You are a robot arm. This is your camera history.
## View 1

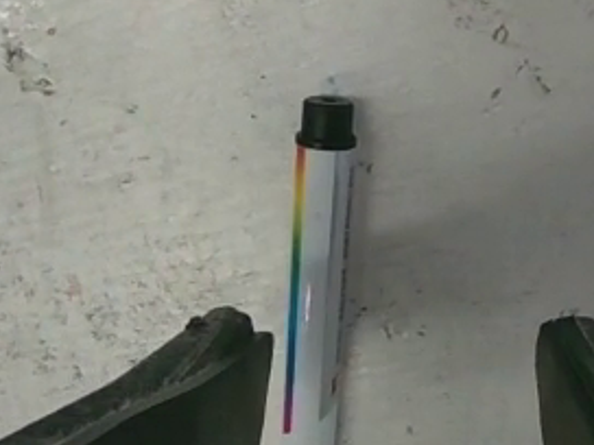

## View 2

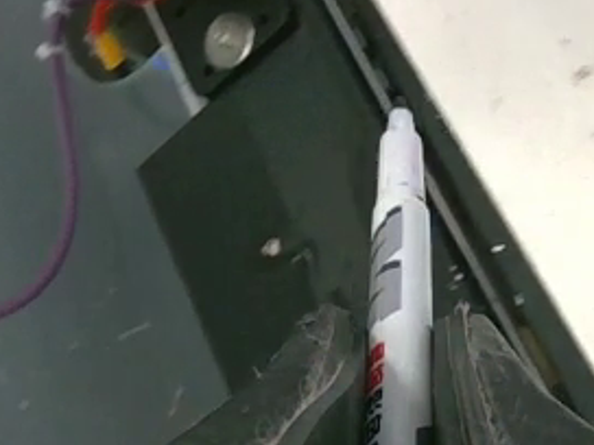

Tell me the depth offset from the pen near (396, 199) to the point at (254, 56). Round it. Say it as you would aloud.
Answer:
Thirty centimetres
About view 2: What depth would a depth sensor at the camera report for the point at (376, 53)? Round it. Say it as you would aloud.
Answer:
Forty-three centimetres
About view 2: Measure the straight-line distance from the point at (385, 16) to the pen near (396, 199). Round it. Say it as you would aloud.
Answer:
Twenty-eight centimetres
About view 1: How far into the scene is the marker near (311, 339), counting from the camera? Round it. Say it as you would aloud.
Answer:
Eighteen centimetres
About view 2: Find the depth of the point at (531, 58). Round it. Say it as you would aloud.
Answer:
Thirty-eight centimetres
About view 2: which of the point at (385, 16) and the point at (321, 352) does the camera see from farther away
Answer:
The point at (385, 16)
